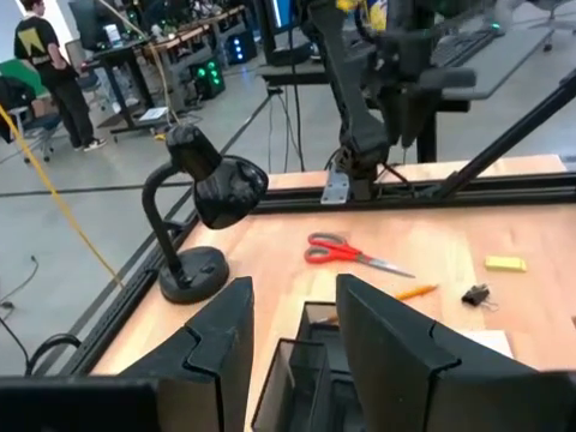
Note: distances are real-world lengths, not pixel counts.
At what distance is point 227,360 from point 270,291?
57.7cm

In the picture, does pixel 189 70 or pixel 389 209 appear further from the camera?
pixel 189 70

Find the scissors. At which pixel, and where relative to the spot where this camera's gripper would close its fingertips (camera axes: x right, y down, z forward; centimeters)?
[357, 255], offset (11.2, 4.5, 54.9)

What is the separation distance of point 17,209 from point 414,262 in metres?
3.896

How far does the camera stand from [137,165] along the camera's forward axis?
12.243 feet

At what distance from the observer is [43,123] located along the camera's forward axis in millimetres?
4384

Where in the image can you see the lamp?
(204, 215)

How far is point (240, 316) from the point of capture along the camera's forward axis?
0.259 feet

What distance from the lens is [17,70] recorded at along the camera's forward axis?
4697 millimetres

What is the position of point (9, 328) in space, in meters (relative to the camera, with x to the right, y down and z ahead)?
(-1.500, 0.604, 1.943)

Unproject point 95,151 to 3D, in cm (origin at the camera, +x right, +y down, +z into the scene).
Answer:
(-227.4, -75.7, 439.7)

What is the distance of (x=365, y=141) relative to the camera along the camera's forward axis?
2.257 ft

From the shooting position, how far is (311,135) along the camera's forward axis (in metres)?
3.398

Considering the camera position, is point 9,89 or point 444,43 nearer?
point 444,43

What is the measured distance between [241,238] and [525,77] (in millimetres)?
3596

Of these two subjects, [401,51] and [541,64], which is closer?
[401,51]

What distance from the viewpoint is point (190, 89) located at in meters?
5.060

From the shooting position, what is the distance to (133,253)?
2.408 m

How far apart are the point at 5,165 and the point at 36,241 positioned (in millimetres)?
2707
